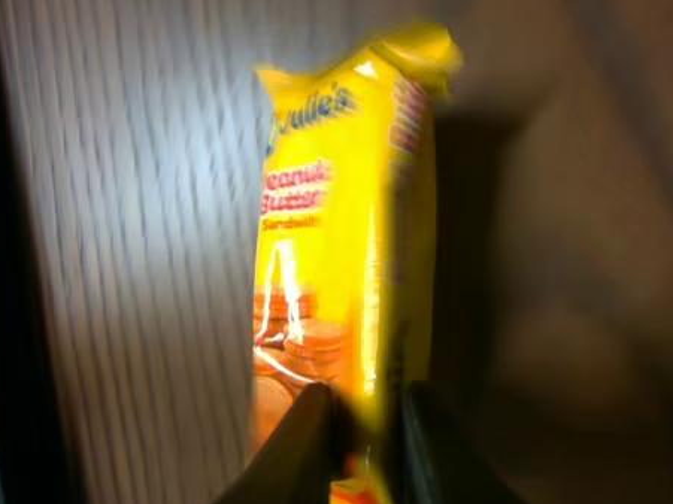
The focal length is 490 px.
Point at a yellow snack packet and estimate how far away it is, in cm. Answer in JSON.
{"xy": [349, 193], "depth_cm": 9.1}
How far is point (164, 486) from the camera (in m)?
0.159
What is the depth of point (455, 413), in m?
0.138
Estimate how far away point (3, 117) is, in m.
0.162
